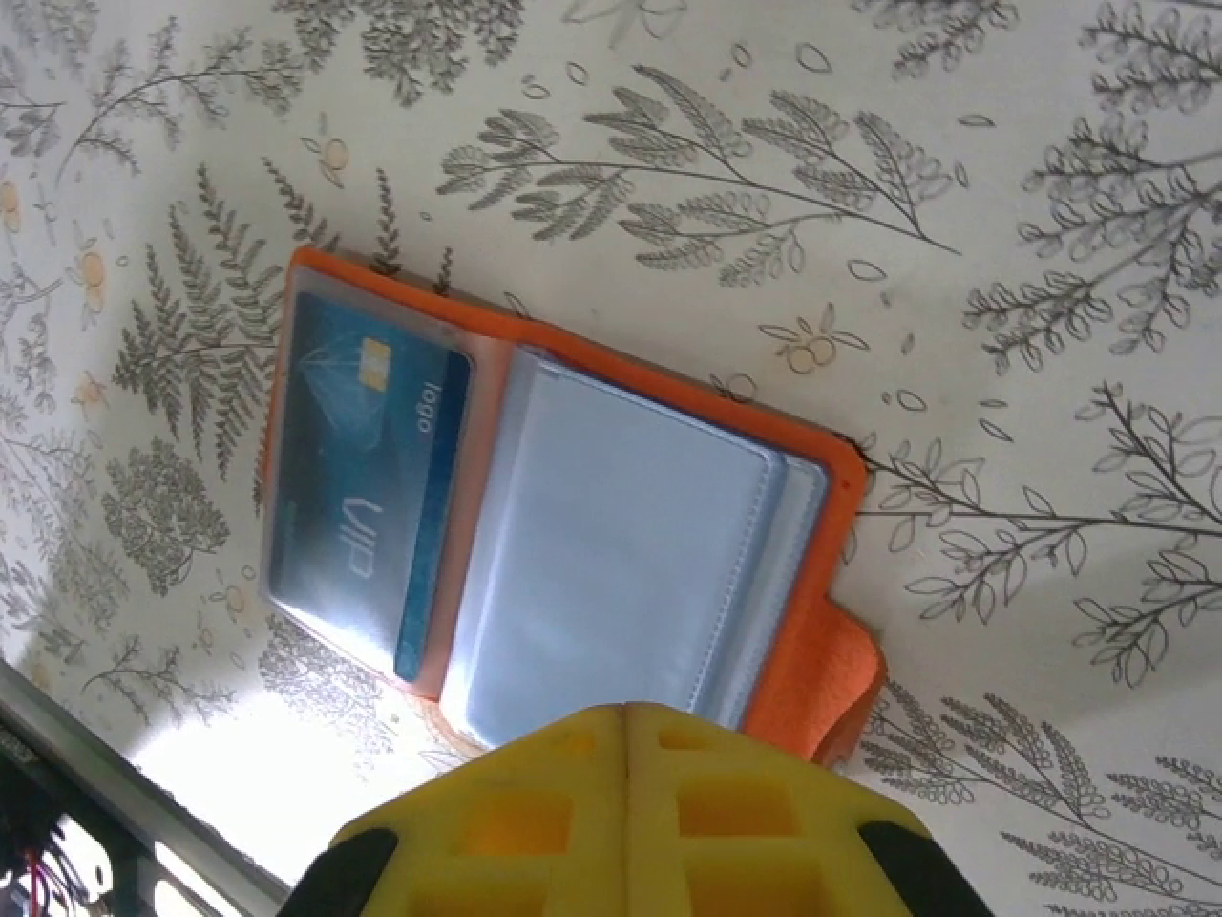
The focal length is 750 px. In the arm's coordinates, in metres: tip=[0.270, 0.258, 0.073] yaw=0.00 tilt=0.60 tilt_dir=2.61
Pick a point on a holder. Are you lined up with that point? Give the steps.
Holder: at (592, 554)
Where the gripper would land if lowered vertically: (770, 609)
Offset right in the picture ≈ -0.037 m
Offset up in the picture ≈ 0.007 m
Picture right, in the arm's axes = (cos(yaw), sin(yaw)) = (cos(0.00), sin(0.00)) = (1.000, 0.000)
Picture up, in the arm's axes = (-sin(yaw), cos(yaw)) = (0.000, 1.000)
Move = offset right × picture right + offset up × picture up = -0.037 × (1.000, 0.000) + 0.007 × (0.000, 1.000) = (-0.037, 0.007) m
New position = tip + move = (0.270, 0.258) + (-0.037, 0.007) = (0.233, 0.265) m
Distance to move = √((-0.037)² + 0.007²) = 0.038 m
Lined up (within 0.02 m)? 0.038 ≥ 0.02, so no
